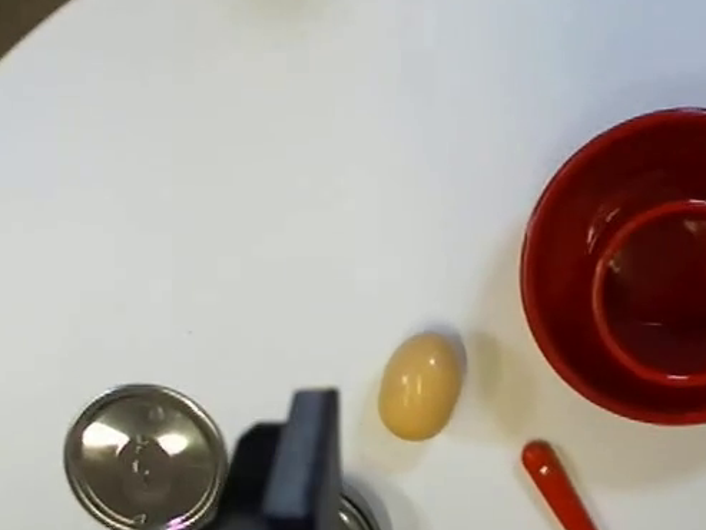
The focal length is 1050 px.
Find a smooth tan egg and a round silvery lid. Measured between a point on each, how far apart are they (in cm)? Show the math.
Smooth tan egg: pixel (420, 383), depth ≈ 56.4 cm
Round silvery lid: pixel (146, 447), depth ≈ 62.2 cm
Offset across the image ≈ 16.8 cm
Depth offset = 62.2 - 56.4 = 5.8 cm
Distance = sqrt(offset across the image^2 + depth offset^2) = sqrt(16.8^2 + 5.8^2) = 17.8 cm
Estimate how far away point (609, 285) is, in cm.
57.6
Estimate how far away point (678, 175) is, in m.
0.543
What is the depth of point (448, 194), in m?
0.579
